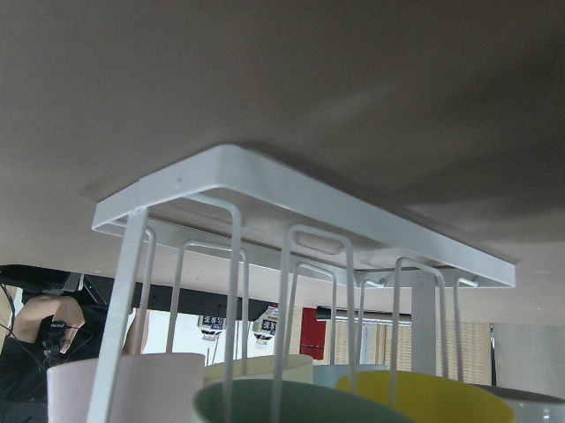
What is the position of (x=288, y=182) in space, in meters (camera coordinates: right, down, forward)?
(0.002, -0.011, 0.142)

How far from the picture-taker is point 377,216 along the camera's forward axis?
0.175 metres

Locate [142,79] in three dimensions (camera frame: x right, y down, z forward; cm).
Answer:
(-3.4, -3.3, 10.0)

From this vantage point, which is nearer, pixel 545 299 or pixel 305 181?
pixel 305 181

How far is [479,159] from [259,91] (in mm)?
69

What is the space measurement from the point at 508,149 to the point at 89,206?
21.0 centimetres

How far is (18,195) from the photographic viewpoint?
0.226m

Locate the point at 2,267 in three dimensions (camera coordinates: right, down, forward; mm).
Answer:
(-456, 87, 664)

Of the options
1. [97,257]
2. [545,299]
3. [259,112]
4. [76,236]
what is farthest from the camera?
[97,257]

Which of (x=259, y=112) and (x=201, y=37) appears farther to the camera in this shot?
(x=259, y=112)

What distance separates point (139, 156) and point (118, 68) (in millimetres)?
57

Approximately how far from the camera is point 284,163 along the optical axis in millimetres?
141

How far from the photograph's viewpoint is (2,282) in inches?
26.37

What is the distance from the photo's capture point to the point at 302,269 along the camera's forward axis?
313 mm

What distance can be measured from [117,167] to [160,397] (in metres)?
0.103

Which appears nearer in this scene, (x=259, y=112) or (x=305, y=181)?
(x=259, y=112)

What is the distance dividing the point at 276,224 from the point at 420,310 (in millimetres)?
154

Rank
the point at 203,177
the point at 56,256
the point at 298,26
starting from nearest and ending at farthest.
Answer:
the point at 298,26
the point at 203,177
the point at 56,256

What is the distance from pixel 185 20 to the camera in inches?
3.08

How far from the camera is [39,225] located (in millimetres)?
310

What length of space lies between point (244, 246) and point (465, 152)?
0.188m

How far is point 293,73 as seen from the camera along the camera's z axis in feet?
0.298

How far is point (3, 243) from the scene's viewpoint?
0.434 m
